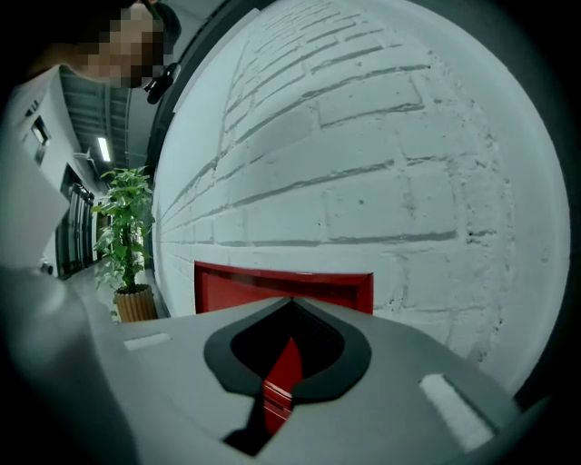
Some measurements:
What's the depth to the point at (272, 129)?
Options: 17.1 cm | 10.7 cm
17.1 cm
Based on this photo, what's the distance between the point at (320, 197) and the point at (184, 289)?
Options: 62.0 cm | 43.7 cm
62.0 cm
Looking at this photo, is the point at (241, 236) farther from the camera than the point at (372, 239)?
Options: No | Yes
Yes
What is the true 3D distance from the point at (267, 136) to the point at (241, 236)?
Options: 15.6 cm | 10.6 cm | 7.3 cm
15.6 cm
how much deeper in the frame is the point at (267, 136) than the point at (327, 286)
Options: 1.3 cm | 2.6 cm | 5.0 cm | 9.9 cm
5.0 cm
In this image, which is closer: the point at (320, 197) or the point at (184, 289)?
Options: the point at (320, 197) | the point at (184, 289)
the point at (320, 197)
